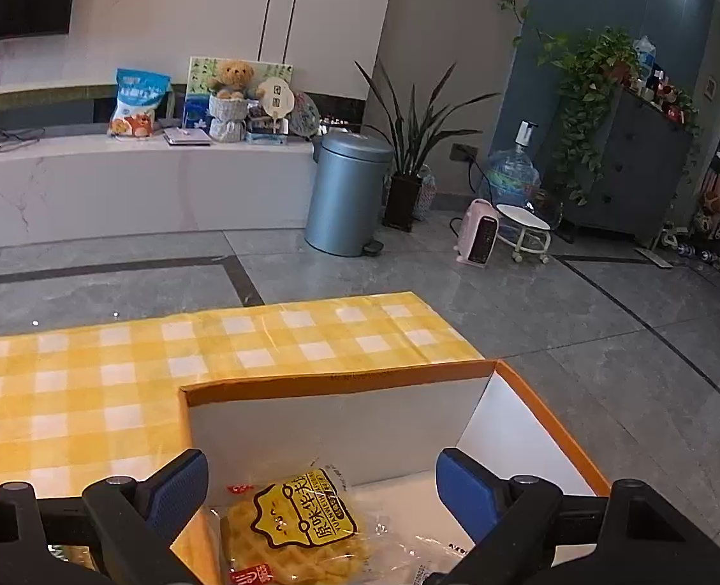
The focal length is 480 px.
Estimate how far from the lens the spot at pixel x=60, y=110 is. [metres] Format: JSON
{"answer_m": 1.34}

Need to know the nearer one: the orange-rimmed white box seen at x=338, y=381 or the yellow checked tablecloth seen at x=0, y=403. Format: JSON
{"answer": "orange-rimmed white box"}

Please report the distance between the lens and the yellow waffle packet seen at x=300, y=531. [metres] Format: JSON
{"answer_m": 0.22}

